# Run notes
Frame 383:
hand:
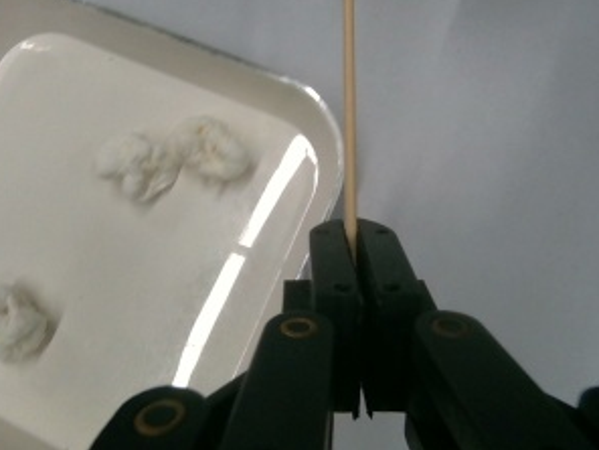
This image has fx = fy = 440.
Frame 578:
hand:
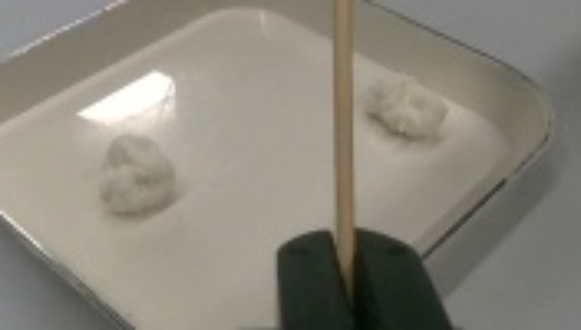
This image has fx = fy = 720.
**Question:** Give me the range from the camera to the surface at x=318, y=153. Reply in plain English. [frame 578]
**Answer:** The distance from the camera to the surface at x=318, y=153 comes out to 0.231 metres.

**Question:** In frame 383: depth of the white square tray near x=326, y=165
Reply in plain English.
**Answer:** Looking through the camera, the white square tray near x=326, y=165 is about 0.148 metres away.

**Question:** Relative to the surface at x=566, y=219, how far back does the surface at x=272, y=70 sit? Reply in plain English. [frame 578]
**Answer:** From the viewpoint, the surface at x=272, y=70 is farther than the surface at x=566, y=219 by approximately 0.049 metres.

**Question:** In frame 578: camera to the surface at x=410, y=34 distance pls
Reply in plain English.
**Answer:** The surface at x=410, y=34 is at a depth of 0.257 metres.

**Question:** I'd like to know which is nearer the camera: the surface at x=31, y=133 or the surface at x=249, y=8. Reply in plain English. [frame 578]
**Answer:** The surface at x=31, y=133 and the surface at x=249, y=8 differ in depth, and the closer of them is the surface at x=31, y=133.

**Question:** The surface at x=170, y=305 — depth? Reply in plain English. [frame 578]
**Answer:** In camera coordinates, the surface at x=170, y=305 has a depth of 0.185 metres.

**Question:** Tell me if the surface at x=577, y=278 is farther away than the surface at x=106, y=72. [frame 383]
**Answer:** No.

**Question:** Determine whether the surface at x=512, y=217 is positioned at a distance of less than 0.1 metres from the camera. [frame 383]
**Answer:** No.

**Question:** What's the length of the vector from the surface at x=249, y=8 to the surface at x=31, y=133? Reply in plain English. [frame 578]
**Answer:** The straight-line distance between the surface at x=249, y=8 and the surface at x=31, y=133 is 0.103 metres.

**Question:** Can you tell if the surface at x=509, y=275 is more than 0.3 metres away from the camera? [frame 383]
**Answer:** No.

